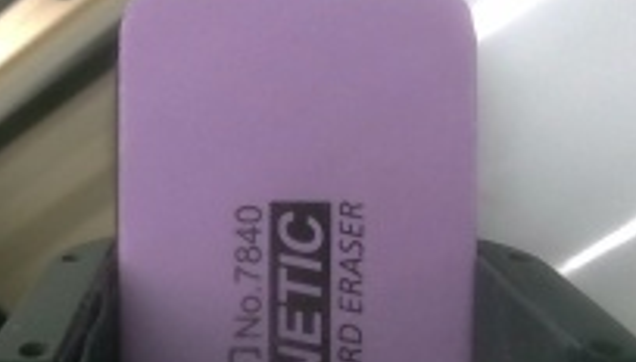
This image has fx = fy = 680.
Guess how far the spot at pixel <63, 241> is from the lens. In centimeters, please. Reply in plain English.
The depth of the spot at pixel <63, 241> is 147 centimeters.
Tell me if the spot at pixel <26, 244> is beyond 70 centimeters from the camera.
yes
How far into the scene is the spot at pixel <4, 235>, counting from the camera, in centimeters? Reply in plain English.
From where the picture was taken, the spot at pixel <4, 235> is about 142 centimeters away.
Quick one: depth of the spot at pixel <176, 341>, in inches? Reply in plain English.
Measured from the camera, the spot at pixel <176, 341> is 4 inches away.
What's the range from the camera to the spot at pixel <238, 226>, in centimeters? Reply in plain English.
From where the picture was taken, the spot at pixel <238, 226> is about 10 centimeters away.
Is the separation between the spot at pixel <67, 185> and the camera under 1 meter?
no
